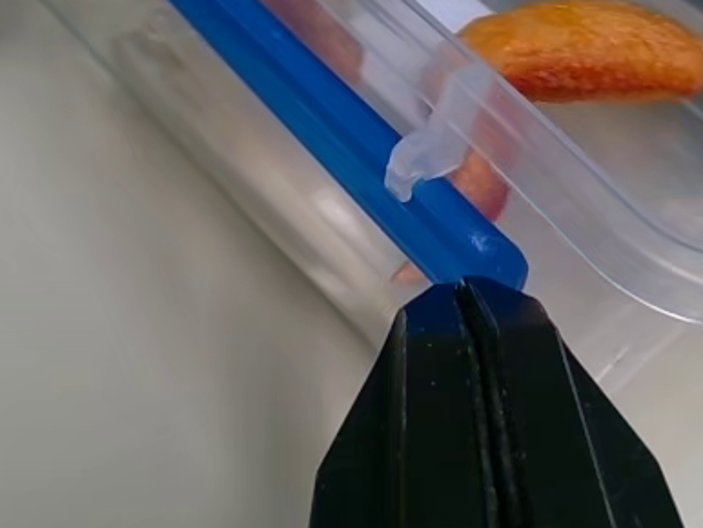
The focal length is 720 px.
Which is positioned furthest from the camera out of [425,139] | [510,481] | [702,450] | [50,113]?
[50,113]

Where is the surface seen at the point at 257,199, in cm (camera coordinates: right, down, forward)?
(-2.6, -1.9, 20.7)

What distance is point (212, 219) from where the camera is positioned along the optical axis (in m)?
0.206

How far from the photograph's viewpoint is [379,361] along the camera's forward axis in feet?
0.244

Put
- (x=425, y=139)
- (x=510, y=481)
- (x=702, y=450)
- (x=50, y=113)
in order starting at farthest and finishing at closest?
(x=50, y=113), (x=702, y=450), (x=425, y=139), (x=510, y=481)

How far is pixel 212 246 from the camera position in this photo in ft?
0.659

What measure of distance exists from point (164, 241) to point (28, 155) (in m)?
0.052

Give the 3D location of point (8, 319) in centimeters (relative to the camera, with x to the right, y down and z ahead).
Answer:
(-8.4, 1.4, 18.7)

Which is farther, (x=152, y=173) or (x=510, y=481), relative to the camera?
(x=152, y=173)

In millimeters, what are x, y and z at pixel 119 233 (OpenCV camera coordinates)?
(-62, -8, 202)

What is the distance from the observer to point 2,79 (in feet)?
0.767

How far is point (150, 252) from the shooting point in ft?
0.654

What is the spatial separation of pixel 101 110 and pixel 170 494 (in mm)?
122

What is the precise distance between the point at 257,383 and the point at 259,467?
2.1 cm

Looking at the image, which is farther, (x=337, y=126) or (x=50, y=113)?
(x=50, y=113)

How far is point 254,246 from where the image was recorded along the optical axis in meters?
0.201

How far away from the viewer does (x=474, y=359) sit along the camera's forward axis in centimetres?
7.2

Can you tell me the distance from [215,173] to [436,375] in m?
0.157

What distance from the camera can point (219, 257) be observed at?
0.199 meters

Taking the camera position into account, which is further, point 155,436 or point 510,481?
point 155,436

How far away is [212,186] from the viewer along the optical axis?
0.212 m

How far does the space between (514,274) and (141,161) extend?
0.474 ft

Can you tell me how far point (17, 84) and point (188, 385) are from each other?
11.9 cm
